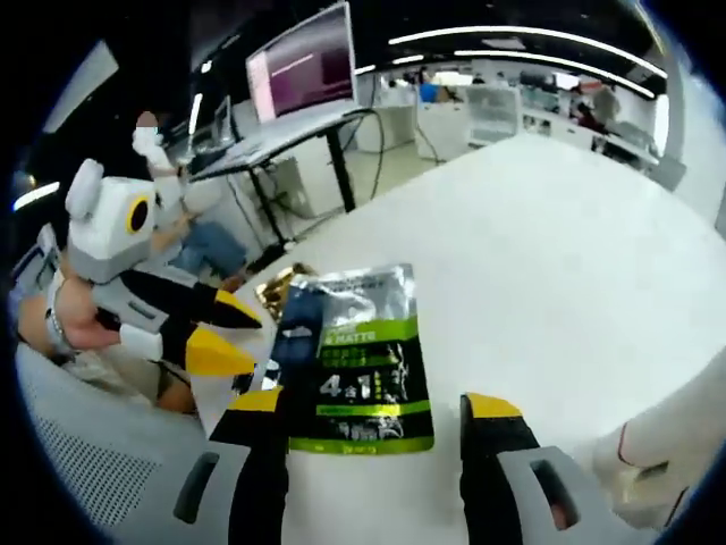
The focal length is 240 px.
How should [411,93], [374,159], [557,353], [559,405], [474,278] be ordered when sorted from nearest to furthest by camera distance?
[559,405] < [557,353] < [474,278] < [411,93] < [374,159]

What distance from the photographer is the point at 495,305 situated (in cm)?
17.5

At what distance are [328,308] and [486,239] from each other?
0.576ft

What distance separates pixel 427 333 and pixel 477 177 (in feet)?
1.039

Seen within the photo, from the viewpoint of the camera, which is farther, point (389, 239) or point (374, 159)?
point (374, 159)

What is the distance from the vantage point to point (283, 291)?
0.233 m

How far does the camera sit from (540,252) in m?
0.207

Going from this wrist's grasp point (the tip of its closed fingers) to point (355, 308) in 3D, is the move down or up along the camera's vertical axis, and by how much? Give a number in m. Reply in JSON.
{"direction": "up", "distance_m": 0.035}

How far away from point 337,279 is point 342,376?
0.101 m

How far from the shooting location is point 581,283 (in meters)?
0.168

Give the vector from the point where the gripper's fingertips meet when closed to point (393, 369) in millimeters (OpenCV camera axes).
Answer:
(-1, 2, 26)

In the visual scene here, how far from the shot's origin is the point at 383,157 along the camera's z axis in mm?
2927

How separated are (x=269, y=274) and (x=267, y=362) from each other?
0.120 m

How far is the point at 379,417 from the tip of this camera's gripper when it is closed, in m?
0.028

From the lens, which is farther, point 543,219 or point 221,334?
point 543,219

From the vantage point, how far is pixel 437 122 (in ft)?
6.876

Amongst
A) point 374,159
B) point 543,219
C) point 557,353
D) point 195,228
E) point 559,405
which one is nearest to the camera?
point 559,405

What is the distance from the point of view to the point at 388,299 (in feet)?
0.656

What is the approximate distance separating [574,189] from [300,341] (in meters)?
0.491

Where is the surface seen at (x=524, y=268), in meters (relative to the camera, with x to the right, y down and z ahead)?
(0.139, -0.014, 0.196)

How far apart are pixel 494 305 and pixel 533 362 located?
0.189 ft

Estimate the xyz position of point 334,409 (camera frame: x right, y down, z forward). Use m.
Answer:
(-0.028, 0.081, 0.138)

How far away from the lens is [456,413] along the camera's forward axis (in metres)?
0.125

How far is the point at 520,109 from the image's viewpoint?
1112mm

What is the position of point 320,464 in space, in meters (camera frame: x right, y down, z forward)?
(-0.035, 0.111, 0.114)

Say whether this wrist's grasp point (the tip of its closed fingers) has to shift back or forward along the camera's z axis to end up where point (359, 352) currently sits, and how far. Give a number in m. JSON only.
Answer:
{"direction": "forward", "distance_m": 0.039}
